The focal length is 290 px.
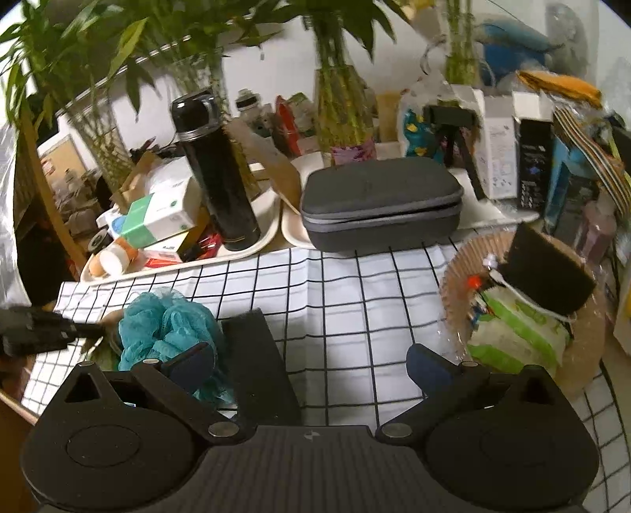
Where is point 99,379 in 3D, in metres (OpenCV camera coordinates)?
(-0.062, 0.031, 0.066)

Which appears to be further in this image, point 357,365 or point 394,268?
point 394,268

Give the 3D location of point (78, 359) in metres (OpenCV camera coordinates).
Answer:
(-0.370, 0.135, 0.344)

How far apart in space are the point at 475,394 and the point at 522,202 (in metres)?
0.43

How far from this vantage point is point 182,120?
29.3cm

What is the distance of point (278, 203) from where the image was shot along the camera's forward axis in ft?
1.60

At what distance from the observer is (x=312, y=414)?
0.26 meters

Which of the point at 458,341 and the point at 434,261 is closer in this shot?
the point at 458,341

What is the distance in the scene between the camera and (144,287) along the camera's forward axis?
1.399 feet

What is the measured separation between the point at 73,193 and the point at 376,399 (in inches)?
51.69

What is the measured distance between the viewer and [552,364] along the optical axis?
20.1 cm

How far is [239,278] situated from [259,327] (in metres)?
0.15

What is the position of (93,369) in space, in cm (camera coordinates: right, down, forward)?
(-6.8, 3.0, 7.0)

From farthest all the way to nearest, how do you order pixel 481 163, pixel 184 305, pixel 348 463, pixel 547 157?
pixel 481 163
pixel 547 157
pixel 184 305
pixel 348 463

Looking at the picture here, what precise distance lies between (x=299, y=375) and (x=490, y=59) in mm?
940

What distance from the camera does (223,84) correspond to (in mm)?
393

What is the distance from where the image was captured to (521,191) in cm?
35.6

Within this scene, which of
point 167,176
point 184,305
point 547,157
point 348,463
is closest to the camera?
point 348,463

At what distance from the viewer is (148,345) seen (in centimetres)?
24.0

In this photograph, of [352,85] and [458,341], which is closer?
[458,341]

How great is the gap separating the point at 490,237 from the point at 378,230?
0.521ft

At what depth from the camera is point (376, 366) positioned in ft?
0.92

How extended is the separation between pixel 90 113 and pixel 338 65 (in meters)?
0.47
